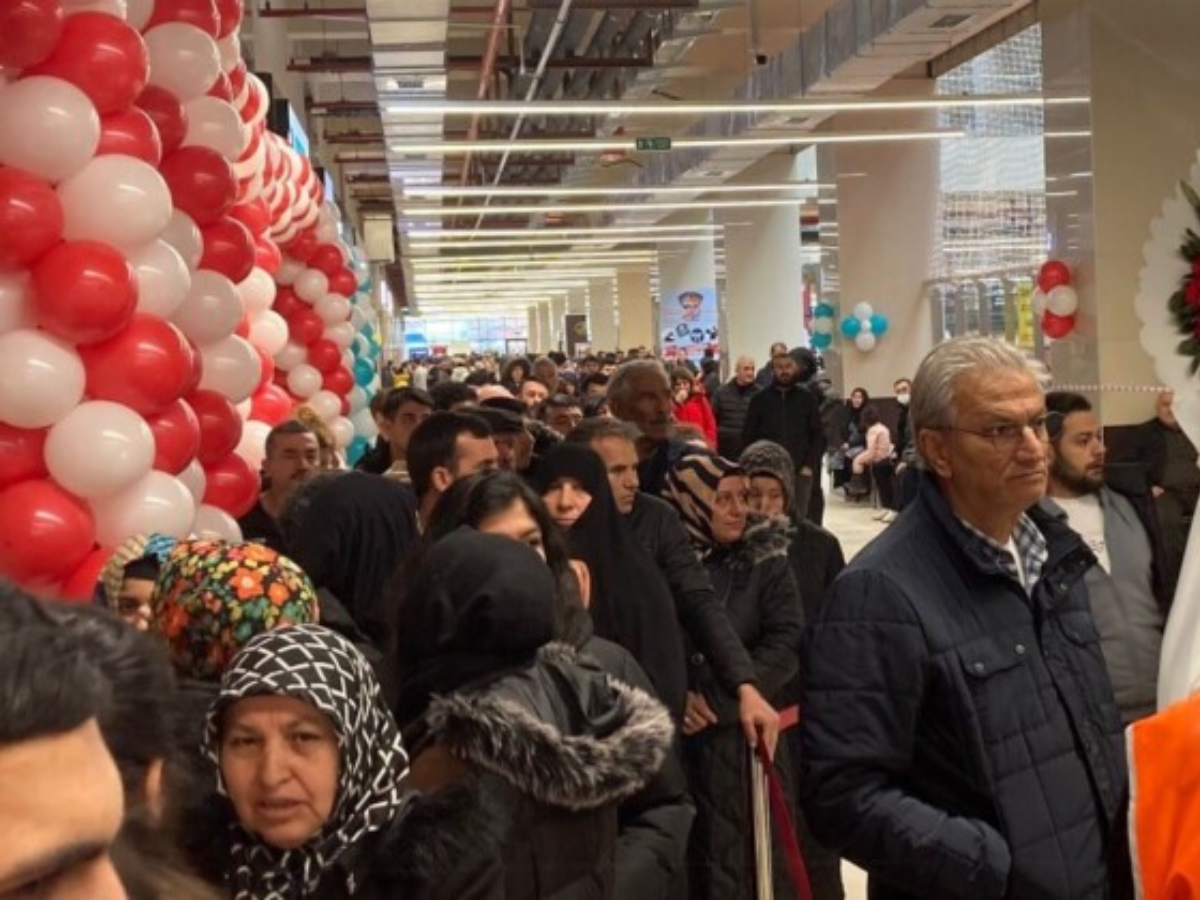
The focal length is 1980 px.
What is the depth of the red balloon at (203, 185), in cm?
552.1
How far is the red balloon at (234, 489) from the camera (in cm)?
549.2
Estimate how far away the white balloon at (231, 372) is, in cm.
579.7
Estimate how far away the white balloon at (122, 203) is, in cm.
454.3
